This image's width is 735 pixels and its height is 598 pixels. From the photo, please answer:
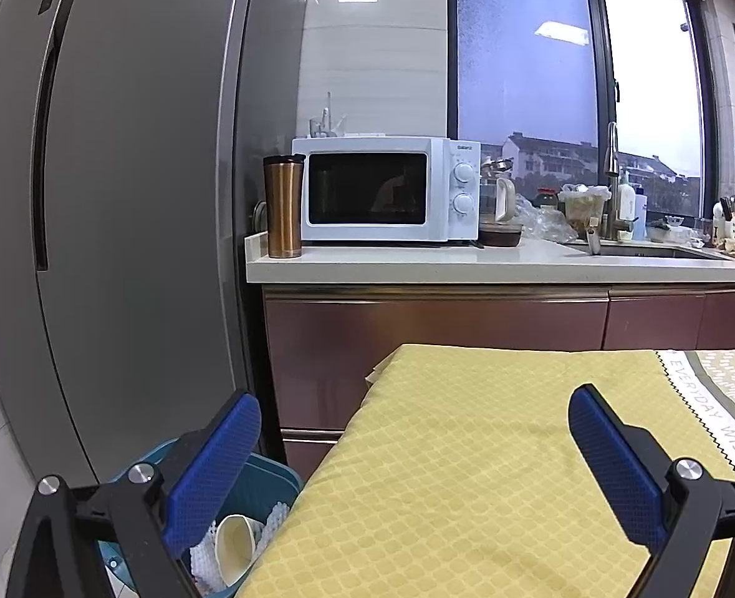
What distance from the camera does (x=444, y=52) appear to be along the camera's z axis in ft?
3.57

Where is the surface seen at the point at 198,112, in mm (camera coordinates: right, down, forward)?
(-297, -309, 551)

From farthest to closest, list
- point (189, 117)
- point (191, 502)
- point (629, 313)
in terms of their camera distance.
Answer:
point (629, 313), point (189, 117), point (191, 502)

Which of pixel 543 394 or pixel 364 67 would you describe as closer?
pixel 543 394

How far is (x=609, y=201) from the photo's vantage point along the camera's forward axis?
3.677ft

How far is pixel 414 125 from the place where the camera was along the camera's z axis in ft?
3.79

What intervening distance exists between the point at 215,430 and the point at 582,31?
5.895 feet

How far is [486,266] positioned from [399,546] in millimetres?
577

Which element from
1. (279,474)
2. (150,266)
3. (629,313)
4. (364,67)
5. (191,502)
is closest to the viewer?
(191,502)

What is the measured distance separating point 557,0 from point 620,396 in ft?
5.32

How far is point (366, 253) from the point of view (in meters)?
0.80

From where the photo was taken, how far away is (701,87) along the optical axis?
1155 mm

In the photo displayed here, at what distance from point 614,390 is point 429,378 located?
0.22 meters

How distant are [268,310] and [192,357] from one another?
6.99 inches

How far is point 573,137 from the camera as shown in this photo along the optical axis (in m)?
1.26

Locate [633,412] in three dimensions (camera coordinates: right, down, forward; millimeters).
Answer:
(273, 124, 317)

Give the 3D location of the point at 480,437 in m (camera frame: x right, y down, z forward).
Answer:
(0.098, 0.124, 0.314)

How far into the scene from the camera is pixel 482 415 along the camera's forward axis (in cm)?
34.6

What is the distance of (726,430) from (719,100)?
1.97 meters

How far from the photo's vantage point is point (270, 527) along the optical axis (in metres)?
0.33

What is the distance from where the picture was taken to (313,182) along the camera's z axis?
870 millimetres

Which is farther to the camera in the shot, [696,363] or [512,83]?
[512,83]
